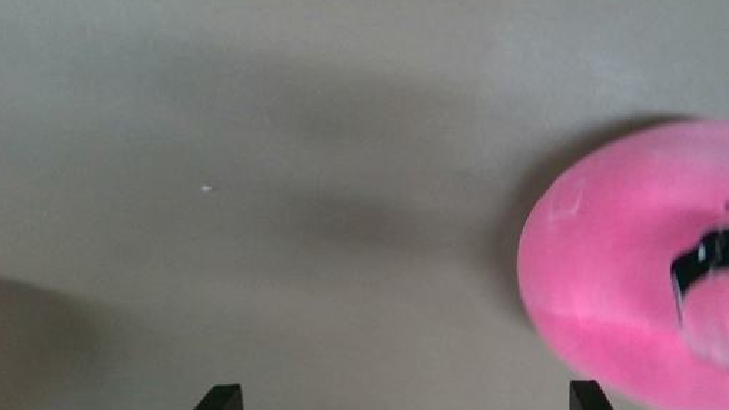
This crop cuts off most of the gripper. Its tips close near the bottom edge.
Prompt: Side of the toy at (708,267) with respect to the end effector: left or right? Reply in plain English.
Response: Relative to my fingers, the toy at (708,267) is on my right.

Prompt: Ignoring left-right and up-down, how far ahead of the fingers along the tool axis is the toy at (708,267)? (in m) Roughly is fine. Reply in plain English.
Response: Along where the gripper points, the separation between its tips and the toy at (708,267) is 0.03 meters.

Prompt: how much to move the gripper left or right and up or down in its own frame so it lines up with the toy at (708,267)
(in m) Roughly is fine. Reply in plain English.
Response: To line the gripper up with the toy at (708,267) in its own frame, it should move 0.10 meters to the right and 0.03 meters up.

